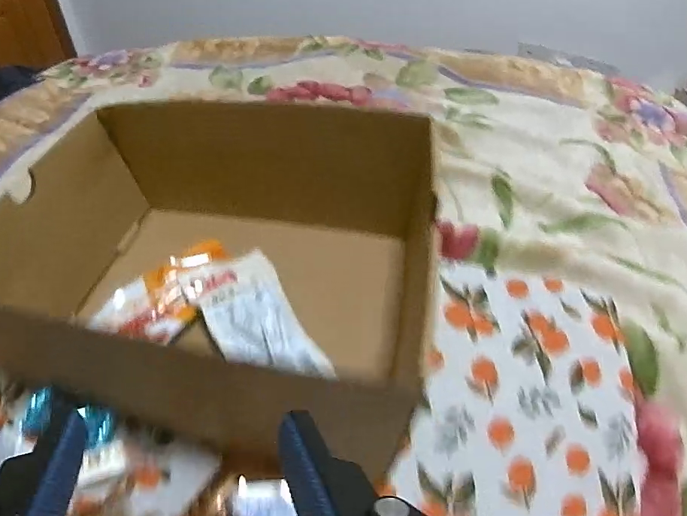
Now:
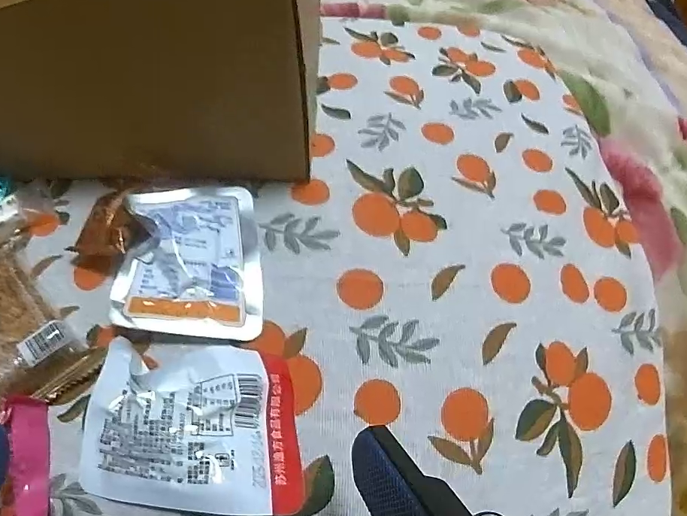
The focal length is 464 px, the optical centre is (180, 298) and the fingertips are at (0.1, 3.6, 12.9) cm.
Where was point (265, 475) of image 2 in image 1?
out of view
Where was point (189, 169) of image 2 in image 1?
[284, 459]
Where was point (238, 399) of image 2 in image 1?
out of view
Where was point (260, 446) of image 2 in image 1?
out of view
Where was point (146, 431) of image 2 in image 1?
out of view
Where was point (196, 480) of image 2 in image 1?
out of view
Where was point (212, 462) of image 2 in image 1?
out of view
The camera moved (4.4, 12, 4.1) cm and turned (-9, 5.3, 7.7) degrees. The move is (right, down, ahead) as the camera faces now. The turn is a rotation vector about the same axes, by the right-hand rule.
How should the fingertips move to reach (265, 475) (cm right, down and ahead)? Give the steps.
Same point in image 1: out of view, so can't triangulate
Depth ≈ 15.5 cm
Right of the camera ≈ 3.0 cm
Down from the camera ≈ 6.3 cm
From the fingertips = (right, down, depth) - fingertips = (3.0, 6.3, 15.5) - (0.1, 3.6, 12.9) = (2.9, 2.7, 2.6) cm
Between the fingers? no
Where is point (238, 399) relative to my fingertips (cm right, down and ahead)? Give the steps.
Same point in image 1: out of view, so can't triangulate
Depth ≈ 16.8 cm
Right of the camera = (x - centre x) · depth / focal length = (238 - 180) · 16.8 / 464 = 2.1 cm
Down from the camera = (y - centre y) · depth / focal length = (399 - 298) · 16.8 / 464 = 3.7 cm
From the fingertips = (right, down, depth) - fingertips = (2.1, 3.7, 16.8) - (0.1, 3.6, 12.9) = (2.0, 0.1, 3.9) cm
Between the fingers? no
